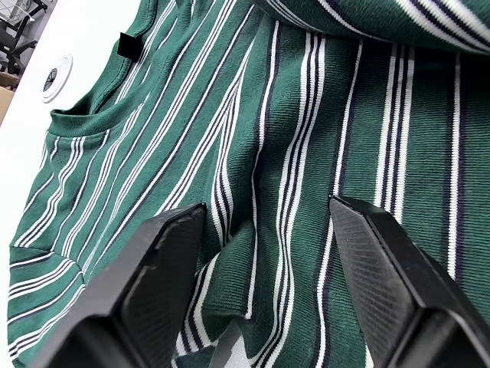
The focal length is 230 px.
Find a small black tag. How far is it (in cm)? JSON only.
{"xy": [132, 45], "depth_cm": 21.7}
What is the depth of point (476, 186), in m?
0.078
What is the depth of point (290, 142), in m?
0.104
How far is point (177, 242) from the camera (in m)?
0.073
